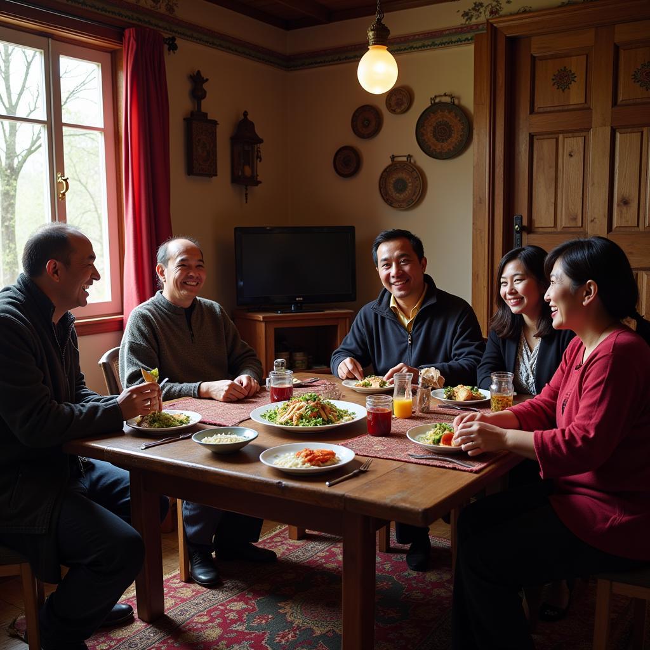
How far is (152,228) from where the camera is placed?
3943 millimetres

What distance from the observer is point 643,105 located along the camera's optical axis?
152 inches

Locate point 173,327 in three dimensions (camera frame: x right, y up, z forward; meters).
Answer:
(-0.59, -0.01, 2.75)

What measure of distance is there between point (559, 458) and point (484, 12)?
11.4ft

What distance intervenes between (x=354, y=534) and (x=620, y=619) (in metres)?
1.25

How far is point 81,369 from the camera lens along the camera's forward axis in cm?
389

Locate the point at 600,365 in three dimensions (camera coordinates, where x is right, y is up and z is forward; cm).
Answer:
(64, -10, 166)

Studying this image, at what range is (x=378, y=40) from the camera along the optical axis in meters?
2.67

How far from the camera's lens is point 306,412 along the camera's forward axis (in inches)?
79.9

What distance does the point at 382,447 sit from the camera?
1.86m

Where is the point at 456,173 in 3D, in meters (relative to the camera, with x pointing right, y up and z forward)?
(0.85, 0.97, 4.56)

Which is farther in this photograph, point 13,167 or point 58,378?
point 13,167

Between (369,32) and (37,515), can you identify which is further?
(369,32)

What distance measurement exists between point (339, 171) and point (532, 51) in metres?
1.52

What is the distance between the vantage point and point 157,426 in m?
2.04

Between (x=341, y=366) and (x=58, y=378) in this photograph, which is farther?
(x=341, y=366)

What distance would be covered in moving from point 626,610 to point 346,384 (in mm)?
1209

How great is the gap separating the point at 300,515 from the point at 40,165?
2.68 meters

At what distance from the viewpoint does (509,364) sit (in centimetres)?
259

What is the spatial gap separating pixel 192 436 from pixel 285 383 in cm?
47

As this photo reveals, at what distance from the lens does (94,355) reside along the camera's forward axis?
3.86m

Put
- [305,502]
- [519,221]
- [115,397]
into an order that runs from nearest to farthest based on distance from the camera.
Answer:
1. [305,502]
2. [115,397]
3. [519,221]

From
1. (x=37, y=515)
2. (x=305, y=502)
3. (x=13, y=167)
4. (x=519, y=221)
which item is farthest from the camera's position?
(x=519, y=221)
